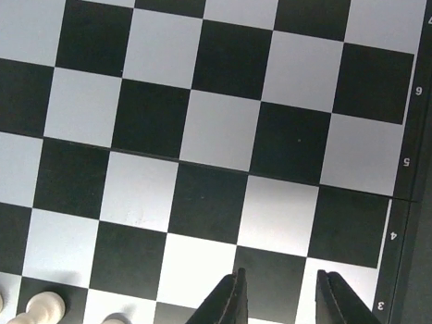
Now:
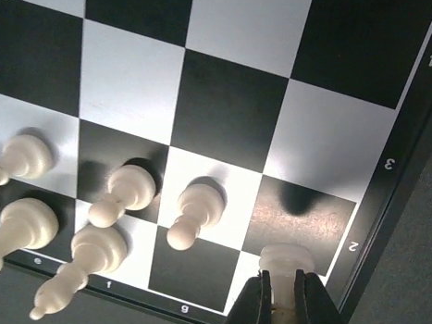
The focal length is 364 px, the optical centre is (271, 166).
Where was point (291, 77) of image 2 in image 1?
[308, 256]
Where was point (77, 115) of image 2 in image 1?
[155, 299]
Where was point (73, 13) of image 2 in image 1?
[160, 230]
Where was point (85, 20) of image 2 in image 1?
[168, 234]
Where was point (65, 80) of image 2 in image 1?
[148, 274]
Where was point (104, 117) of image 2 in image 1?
[173, 298]
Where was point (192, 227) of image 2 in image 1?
out of view
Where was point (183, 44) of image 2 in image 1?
[235, 243]
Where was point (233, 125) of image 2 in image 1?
[271, 292]
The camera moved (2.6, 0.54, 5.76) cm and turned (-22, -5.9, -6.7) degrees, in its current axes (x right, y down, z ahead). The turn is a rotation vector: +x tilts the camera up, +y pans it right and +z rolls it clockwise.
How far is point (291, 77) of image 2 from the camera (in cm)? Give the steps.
Same point in image 1: (308, 256)
Lens distortion: small
Without the rotation = (308, 256) rotated by (22, 5.9, 6.7) degrees = (343, 120)
Parallax in x = 343 - 291 = 52 px
Pixels from centre = 343 - 271 = 72 px
Depth = (focal length · move right - pixels from centre · move ahead) / parallax = (364 · 2.6 - 72 · 5.76) / 52 = (946.4 - 414.72) / 52 = 531.68 / 52 = 10.2 cm
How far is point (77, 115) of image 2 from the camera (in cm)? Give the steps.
Same point in image 1: (155, 299)
Lens distortion: small
Without the rotation = (155, 299) rotated by (22, 5.9, 6.7) degrees = (195, 141)
Parallax in x = 195 - 77 = 118 px
Pixels from centre = 195 - 271 = -76 px
Depth = (focal length · move right - pixels from centre · move ahead) / parallax = (364 · 2.6 - (-76) · 5.76) / 118 = (946.4 - (-437.76)) / 118 = 1384.16 / 118 = 11.7 cm
